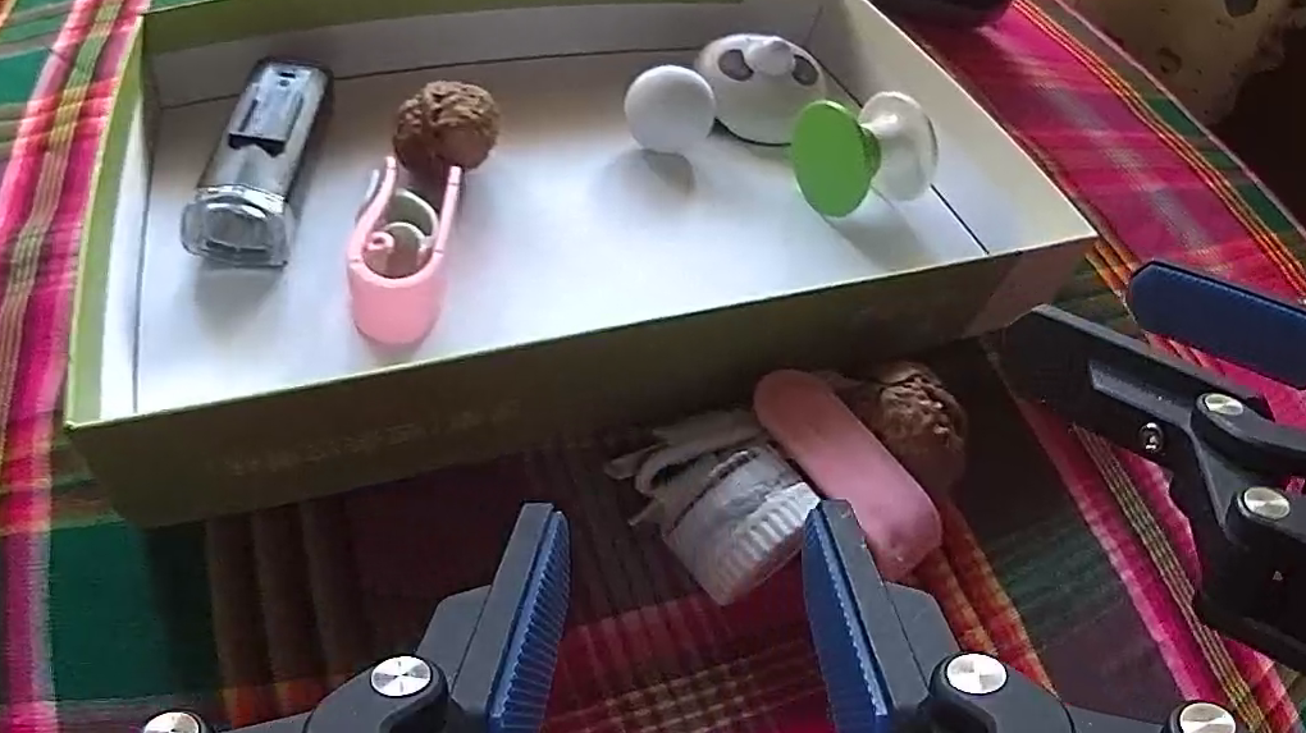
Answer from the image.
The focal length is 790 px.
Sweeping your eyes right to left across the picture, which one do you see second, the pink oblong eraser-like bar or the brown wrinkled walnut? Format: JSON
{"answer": "the brown wrinkled walnut"}
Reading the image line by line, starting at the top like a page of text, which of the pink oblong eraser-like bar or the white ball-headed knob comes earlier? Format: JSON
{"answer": "the white ball-headed knob"}
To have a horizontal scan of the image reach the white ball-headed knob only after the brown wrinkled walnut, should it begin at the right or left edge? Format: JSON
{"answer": "left"}
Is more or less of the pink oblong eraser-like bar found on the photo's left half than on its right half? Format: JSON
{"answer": "less"}
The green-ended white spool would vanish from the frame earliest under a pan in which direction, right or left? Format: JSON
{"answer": "left"}
